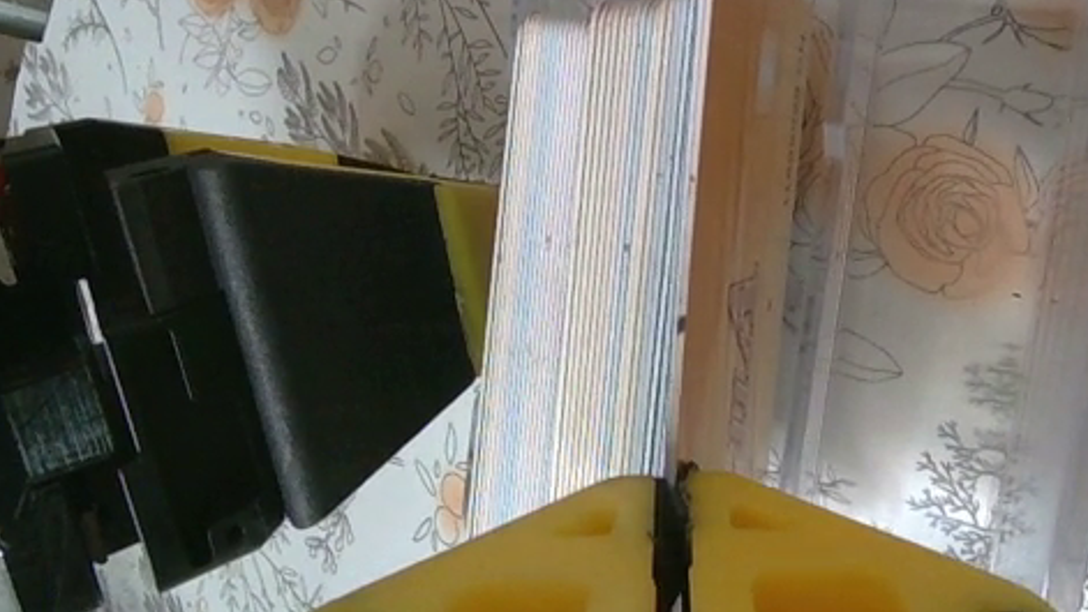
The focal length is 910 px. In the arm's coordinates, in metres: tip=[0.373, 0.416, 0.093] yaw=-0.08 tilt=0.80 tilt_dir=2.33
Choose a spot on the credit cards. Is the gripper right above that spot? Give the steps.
Credit cards: at (606, 243)
Going straight down, the gripper lands at: (934, 397)
Error right in the picture ≈ -0.020 m
Error up in the picture ≈ 0.028 m
Picture right, in the arm's axes = (cos(yaw), sin(yaw)) = (cos(-0.08), sin(-0.08)) = (0.997, -0.080)
Picture up, in the arm's axes = (-sin(yaw), cos(yaw)) = (0.080, 0.997)
Move = error right * picture right + error up * picture up = -0.020 * (0.997, -0.080) + 0.028 * (0.080, 0.997) = (-0.018, 0.030) m
New position = tip + move = (0.373, 0.416) + (-0.018, 0.030) = (0.355, 0.446) m
Length of the move = sqrt((-0.018)^2 + 0.030^2) = 0.035 m
Lined up (within 0.02 m)? 0.035 >= 0.02, so no
